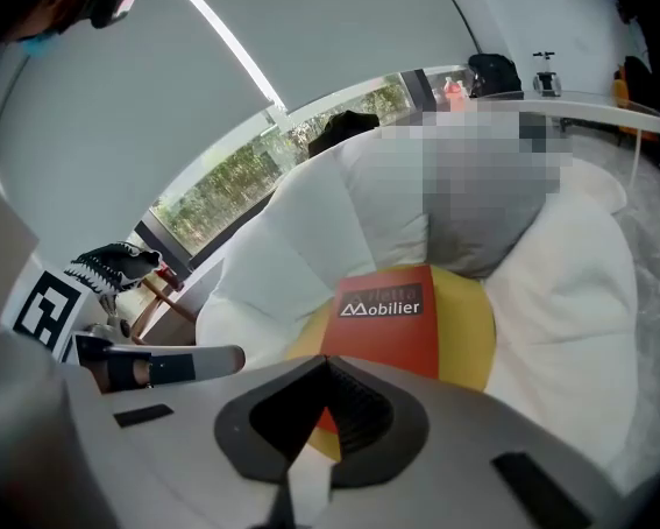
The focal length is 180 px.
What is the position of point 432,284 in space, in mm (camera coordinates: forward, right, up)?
(236, 150, -29)

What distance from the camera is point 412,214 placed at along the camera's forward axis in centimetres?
34.7

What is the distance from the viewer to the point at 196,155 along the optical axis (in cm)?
53.3

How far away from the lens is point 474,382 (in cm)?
15.4

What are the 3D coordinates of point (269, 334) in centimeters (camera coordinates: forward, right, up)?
(36.2, -13.5, -15.7)

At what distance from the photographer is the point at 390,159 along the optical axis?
1.128ft

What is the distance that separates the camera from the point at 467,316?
222mm

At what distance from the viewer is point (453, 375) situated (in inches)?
6.94

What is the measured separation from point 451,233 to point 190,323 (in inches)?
37.04

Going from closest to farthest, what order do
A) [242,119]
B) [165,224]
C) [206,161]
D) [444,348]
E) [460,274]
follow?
[444,348], [460,274], [242,119], [206,161], [165,224]

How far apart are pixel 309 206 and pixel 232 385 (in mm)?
419

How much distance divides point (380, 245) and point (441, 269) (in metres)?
0.147

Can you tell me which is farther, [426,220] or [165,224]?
[165,224]

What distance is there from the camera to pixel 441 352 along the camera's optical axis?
0.207 metres

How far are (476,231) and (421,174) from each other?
0.535 feet

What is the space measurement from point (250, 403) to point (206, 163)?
0.957 metres

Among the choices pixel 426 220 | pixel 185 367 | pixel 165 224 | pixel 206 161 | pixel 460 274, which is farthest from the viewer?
pixel 165 224

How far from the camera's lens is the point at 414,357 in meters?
0.183

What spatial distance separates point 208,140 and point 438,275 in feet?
2.895

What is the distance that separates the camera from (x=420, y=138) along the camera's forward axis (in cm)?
32.6

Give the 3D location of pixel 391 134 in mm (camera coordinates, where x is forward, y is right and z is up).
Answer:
(351, 146, 308)

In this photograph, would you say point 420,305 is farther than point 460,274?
No

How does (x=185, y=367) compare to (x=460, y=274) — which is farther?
(x=460, y=274)
